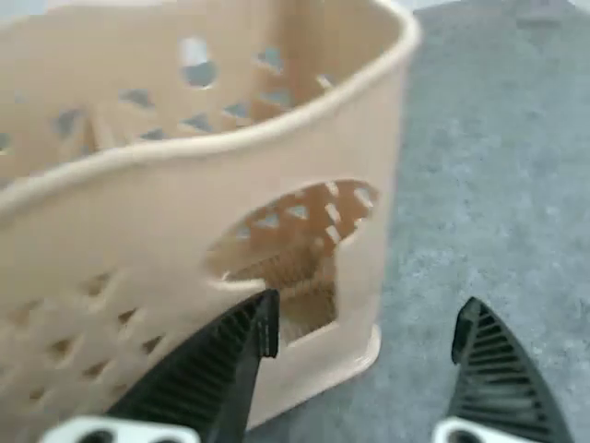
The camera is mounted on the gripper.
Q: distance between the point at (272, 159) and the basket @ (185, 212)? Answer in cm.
Around 2.3 cm, point to point.
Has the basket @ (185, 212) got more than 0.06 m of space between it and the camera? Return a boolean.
true
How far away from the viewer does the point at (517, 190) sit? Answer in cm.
It's roughly 27.4 cm from the lens.
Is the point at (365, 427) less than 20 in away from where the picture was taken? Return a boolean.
true
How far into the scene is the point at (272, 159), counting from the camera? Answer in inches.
Close to 3.7 in.
